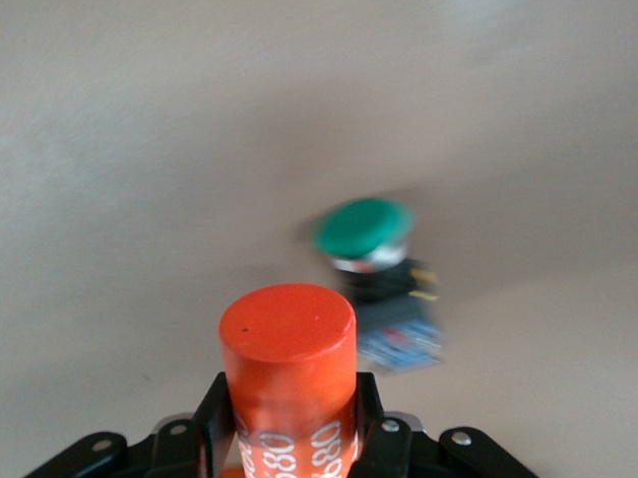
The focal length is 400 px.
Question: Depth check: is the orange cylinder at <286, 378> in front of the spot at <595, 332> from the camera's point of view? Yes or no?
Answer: yes

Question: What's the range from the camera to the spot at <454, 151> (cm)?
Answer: 17.3 centimetres

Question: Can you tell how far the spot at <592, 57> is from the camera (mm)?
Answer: 155 millimetres

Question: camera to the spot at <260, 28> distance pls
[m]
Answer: 0.154 metres

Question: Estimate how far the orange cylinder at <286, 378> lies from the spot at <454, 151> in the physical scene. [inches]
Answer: 4.7 inches

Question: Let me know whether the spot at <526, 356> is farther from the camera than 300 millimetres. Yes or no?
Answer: no

